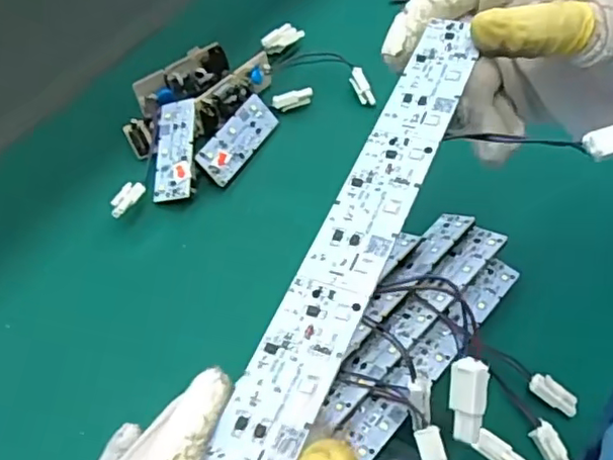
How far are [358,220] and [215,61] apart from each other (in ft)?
0.818

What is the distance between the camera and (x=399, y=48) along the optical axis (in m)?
0.248

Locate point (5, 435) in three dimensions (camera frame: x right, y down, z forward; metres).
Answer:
(-0.165, 0.113, 0.336)

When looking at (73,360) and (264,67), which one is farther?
(264,67)

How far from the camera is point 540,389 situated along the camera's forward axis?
0.323 m

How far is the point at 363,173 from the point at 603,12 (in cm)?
11.1

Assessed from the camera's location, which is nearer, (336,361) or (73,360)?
(336,361)

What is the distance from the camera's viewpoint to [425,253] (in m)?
0.350

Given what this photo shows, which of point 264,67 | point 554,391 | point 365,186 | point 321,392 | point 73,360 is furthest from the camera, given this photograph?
point 264,67

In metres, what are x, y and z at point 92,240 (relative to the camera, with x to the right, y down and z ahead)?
(-0.127, 0.006, 0.366)

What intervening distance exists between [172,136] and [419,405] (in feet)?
0.698

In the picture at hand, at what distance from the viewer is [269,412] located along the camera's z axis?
0.531ft

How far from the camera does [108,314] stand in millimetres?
366

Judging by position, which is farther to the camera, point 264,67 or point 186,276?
point 264,67

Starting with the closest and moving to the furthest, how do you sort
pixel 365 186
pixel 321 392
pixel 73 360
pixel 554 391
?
pixel 321 392, pixel 365 186, pixel 554 391, pixel 73 360

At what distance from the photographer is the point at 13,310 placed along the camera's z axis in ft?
1.169

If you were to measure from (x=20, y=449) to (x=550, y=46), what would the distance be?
0.327 metres

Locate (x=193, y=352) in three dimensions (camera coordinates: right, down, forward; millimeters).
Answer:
(-68, 73, 370)

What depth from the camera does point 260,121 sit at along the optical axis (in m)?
0.398

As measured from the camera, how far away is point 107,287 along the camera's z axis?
0.367m

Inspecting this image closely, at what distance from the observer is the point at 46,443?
0.340 m

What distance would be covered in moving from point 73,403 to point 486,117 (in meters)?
0.271
